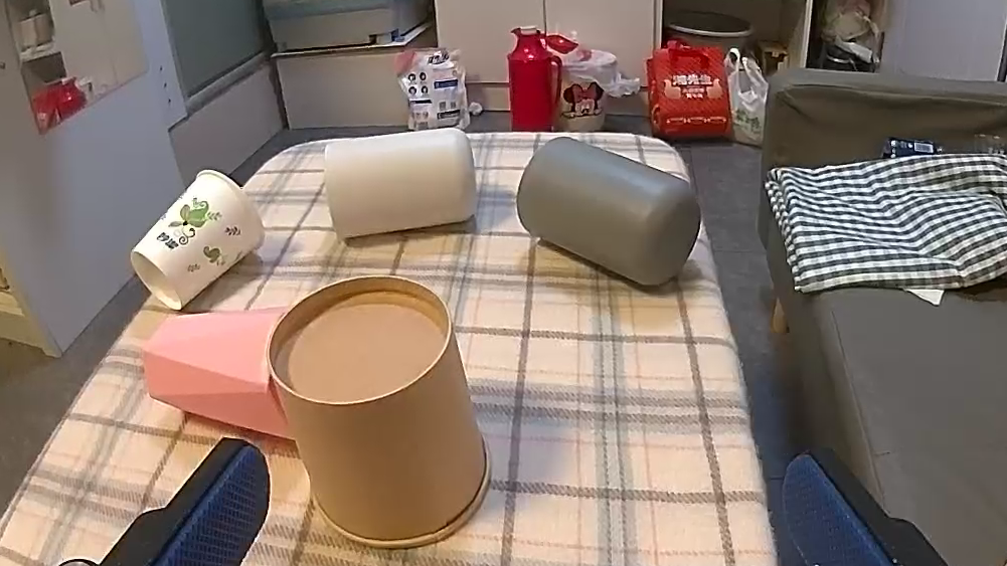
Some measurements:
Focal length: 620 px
Vertical direction of the white printed cup at column 195, row 237 from the tan cup at column 381, row 410 in the frame: up
In distance from the camera, the tan cup at column 381, row 410 compared with the checked cloth at column 933, row 222 is closer.
Judged by distance to the camera, the tan cup at column 381, row 410 versus the grey cup at column 608, row 209 is closer.
From the pink faceted cup at column 218, row 373, the spot where the cream cup at column 401, row 182 is lies, in the camera's frame, 60 millimetres to the right, 109 millimetres up and 151 millimetres forward.
The white printed cup at column 195, row 237 sits, compared with the tan cup at column 381, row 410, to the left in the photo.
